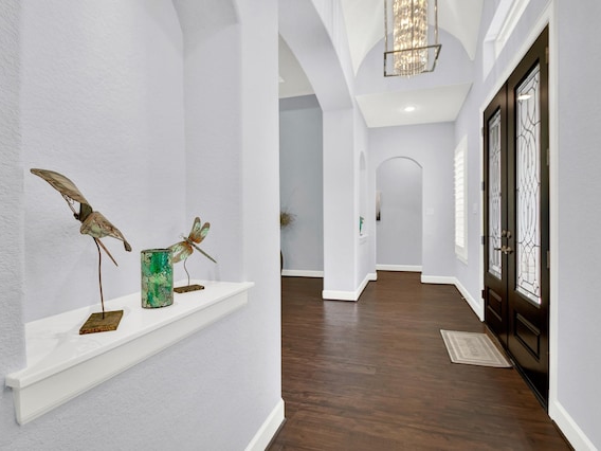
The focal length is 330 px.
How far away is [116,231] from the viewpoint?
881 millimetres

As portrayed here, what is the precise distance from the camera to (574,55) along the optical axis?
158 centimetres

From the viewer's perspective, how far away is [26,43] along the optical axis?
34.7 inches

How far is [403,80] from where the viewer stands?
13.9 feet

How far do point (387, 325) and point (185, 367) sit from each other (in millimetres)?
2729

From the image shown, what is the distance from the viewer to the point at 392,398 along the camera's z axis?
205 cm

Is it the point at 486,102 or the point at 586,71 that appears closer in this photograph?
the point at 586,71

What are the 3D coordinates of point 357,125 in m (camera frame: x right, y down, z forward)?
(0.82, -1.44, 4.72)

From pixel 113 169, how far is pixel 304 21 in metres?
2.14

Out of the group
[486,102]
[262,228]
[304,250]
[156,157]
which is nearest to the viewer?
[156,157]

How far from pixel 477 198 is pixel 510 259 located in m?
1.38

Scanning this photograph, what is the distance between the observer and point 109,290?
1.15 m

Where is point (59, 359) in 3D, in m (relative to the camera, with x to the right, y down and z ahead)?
(-0.49, 0.27, 0.69)

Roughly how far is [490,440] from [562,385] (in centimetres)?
50

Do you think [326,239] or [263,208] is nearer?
[263,208]

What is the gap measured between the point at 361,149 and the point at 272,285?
3.90 meters

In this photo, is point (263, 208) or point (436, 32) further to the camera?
point (436, 32)

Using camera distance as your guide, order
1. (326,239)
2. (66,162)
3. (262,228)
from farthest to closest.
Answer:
(326,239) > (262,228) > (66,162)

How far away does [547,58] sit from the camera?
1.88m

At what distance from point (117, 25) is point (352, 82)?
143 inches

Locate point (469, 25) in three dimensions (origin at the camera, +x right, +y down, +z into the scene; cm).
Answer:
(195, -229, 370)

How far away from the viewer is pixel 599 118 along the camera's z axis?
138 cm

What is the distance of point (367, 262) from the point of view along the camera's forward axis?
227 inches
